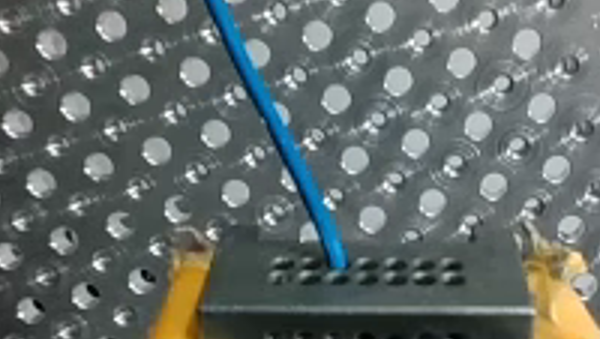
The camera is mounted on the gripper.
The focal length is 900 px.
Please report the distance between the lens and the dark connector located at (361,301). Reply in plain English.
Answer: The distance between the lens and the dark connector located at (361,301) is 11.0 centimetres.
Quick one: depth of point (376,55)? Reply in plain English.
Answer: Measured from the camera, point (376,55) is 29.9 centimetres away.
Is point (502,289) farther from the camera than point (301,223), or is it the other way around? Reply in plain English.
Answer: For point (502,289) versus point (301,223), the deeper object is point (301,223).
How far is point (571,118) from where the picture was taken? Reply in plain English.
Answer: Point (571,118) has a depth from the camera of 30.0 centimetres.
Distance from point (499,277) to the dark connector located at (361,301)? Reply in plain English.
Answer: distance from the dark connector located at (361,301) to point (499,277) is roughly 1.9 centimetres
